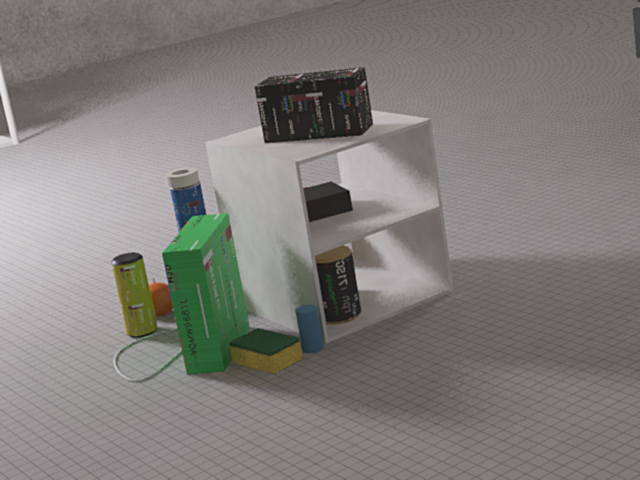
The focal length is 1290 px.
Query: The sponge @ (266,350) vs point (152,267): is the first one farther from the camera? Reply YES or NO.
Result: NO
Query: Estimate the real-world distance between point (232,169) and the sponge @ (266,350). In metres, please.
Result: 0.33
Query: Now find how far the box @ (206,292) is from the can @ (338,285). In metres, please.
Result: 0.22
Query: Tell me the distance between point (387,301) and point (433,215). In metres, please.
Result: 0.16
